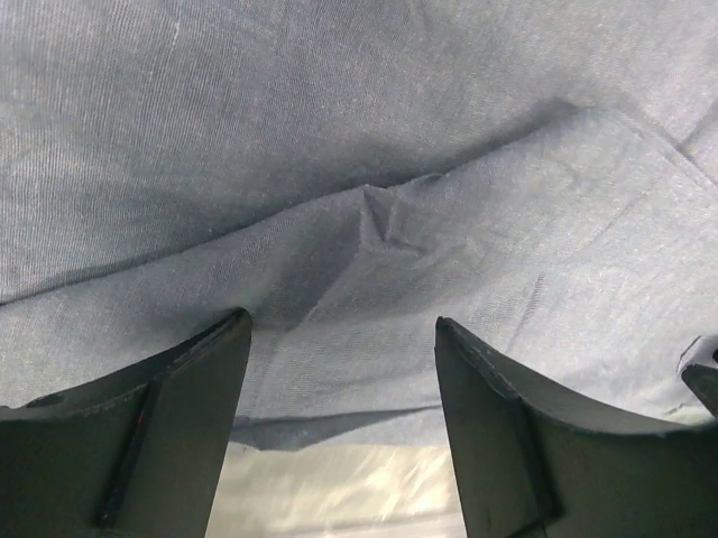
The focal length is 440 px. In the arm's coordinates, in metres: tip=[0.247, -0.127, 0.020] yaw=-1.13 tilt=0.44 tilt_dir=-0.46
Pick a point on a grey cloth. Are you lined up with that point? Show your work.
Grey cloth: at (193, 146)
Spot straight below the gripper: (331, 305)
Gap right in the image ≈ -0.035 m
Gap up in the image ≈ 0.062 m
Image right, in the arm's axes = (cos(yaw), sin(yaw)) = (cos(-1.13), sin(-1.13)) = (0.427, -0.904)
Image up, in the arm's axes = (-sin(yaw), cos(yaw)) = (0.904, 0.427)
Move = gap right × image right + gap up × image up = -0.035 × (0.427, -0.904) + 0.062 × (0.904, 0.427) = (0.041, 0.058) m
Goal = tip + move = (0.247, -0.127) + (0.041, 0.058) = (0.288, -0.069) m
Distance to move = √(0.041² + 0.058²) = 0.071 m
Lined up (within 0.02 m)? 0.071 ≥ 0.02, so no
